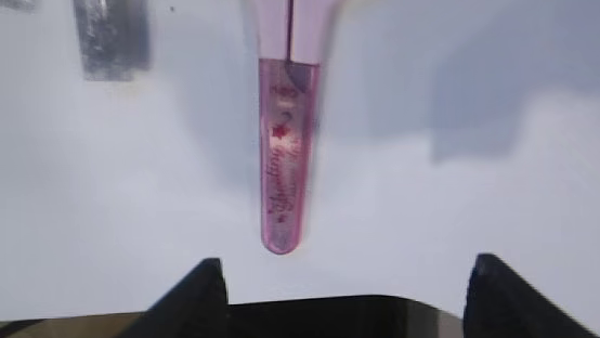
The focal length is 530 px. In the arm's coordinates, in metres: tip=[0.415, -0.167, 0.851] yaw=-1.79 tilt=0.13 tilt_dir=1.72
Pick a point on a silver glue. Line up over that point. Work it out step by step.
Silver glue: at (104, 7)
Going straight down, the gripper lands at: (362, 151)
Offset right in the image ≈ -0.076 m
Offset up in the image ≈ 0.046 m
Image right, in the arm's axes = (cos(yaw), sin(yaw)) = (cos(-1.79), sin(-1.79)) = (-0.217, -0.976)
Image up, in the arm's axes = (-sin(yaw), cos(yaw)) = (0.976, -0.217)
Move = offset right * image right + offset up * image up = -0.076 * (-0.217, -0.976) + 0.046 * (0.976, -0.217) = (0.061, 0.064) m
New position = tip + move = (0.415, -0.167) + (0.061, 0.064) = (0.476, -0.103) m
Distance to move = sqrt(0.061^2 + 0.064^2) = 0.088 m
Lined up already (within 0.02 m)? 0.088 >= 0.02, so no
